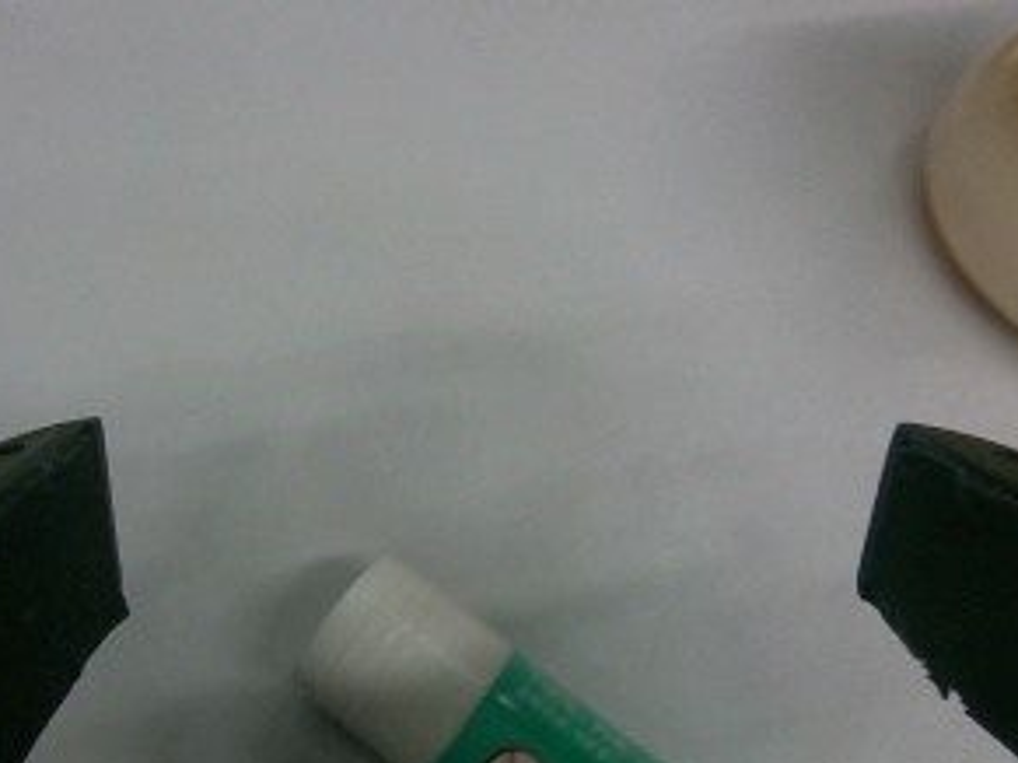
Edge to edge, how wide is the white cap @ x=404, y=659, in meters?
roughly 0.03 m
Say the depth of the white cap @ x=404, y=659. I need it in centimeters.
roughly 12 cm
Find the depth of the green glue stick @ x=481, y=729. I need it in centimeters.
roughly 11 cm
